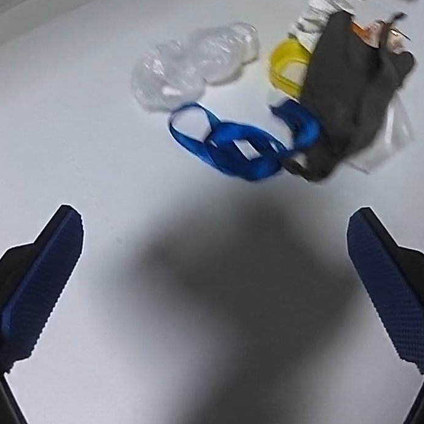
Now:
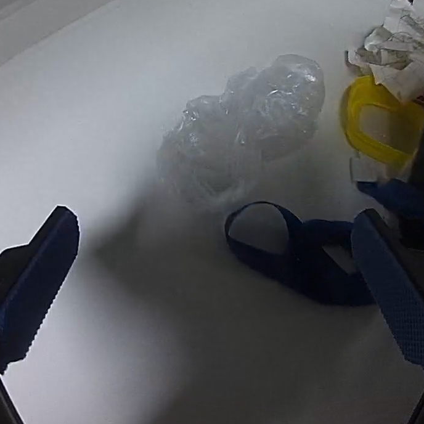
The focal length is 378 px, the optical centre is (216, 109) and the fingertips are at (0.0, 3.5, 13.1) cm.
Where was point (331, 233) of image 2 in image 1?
[242, 132]
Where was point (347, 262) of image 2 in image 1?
[250, 152]
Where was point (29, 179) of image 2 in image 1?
[44, 99]
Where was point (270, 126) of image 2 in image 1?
[210, 62]
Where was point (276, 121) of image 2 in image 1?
[215, 59]
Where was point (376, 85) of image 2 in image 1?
[299, 46]
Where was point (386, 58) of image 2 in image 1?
[308, 26]
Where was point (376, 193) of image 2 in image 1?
[279, 111]
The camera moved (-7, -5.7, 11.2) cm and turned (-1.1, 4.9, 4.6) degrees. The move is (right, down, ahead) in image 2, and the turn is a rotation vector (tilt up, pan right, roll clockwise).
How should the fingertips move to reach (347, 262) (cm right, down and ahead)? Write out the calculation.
In image 1: (250, 152)
Lens distortion: too large to triangulate
Depth: about 19.0 cm
Right of the camera: about 7.3 cm
Down from the camera: about 8.6 cm
From the fingertips = (right, down, depth) - fingertips = (7.3, 8.6, 19.0) - (0.0, 3.5, 13.1) = (7.3, 5.1, 5.9) cm
Between the fingers? no
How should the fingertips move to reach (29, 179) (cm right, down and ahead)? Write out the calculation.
In image 1: (44, 99)
Lens distortion: too large to triangulate
Depth: about 22.3 cm
Right of the camera: about -12.2 cm
Down from the camera: about 4.6 cm
From the fingertips = (right, down, depth) - fingertips = (-12.2, 4.6, 22.3) - (0.0, 3.5, 13.1) = (-12.2, 1.1, 9.2) cm
Between the fingers? no
